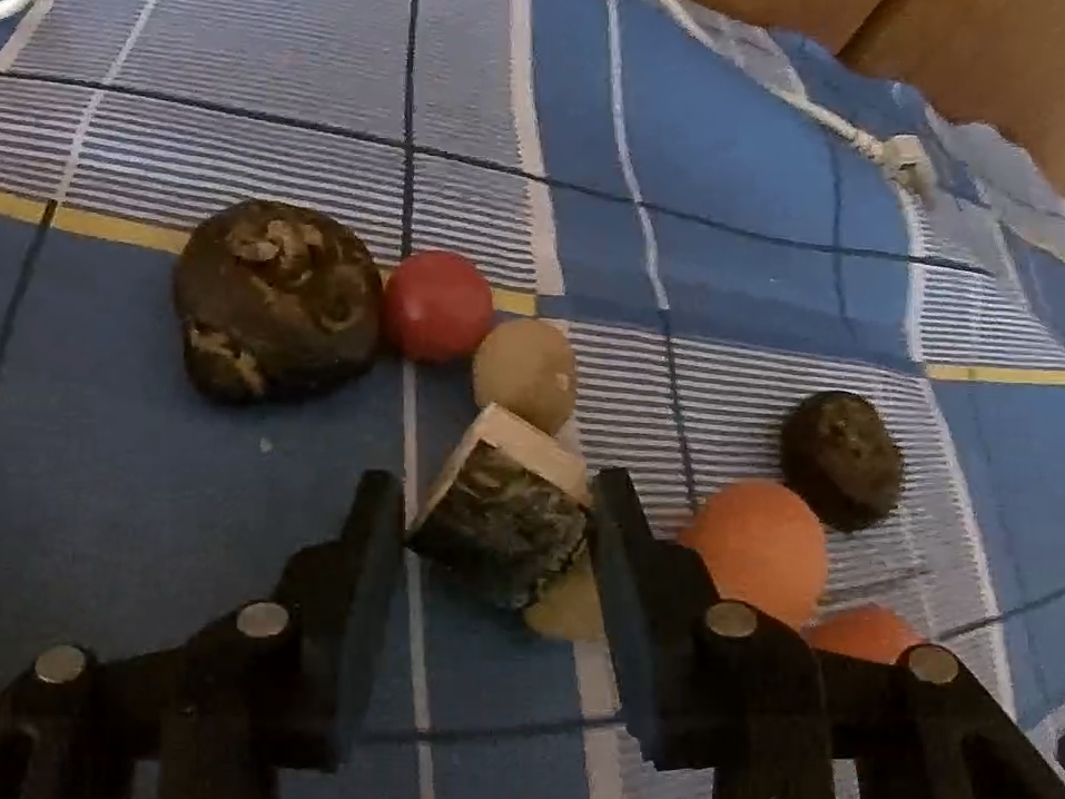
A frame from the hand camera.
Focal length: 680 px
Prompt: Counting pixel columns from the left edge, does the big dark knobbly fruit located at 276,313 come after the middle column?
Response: No.

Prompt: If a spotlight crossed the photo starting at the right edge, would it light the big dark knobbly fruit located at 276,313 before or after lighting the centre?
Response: After.

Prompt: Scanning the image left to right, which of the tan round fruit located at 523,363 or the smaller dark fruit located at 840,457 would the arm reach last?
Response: The smaller dark fruit.

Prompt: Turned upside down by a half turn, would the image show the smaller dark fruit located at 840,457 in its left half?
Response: Yes.

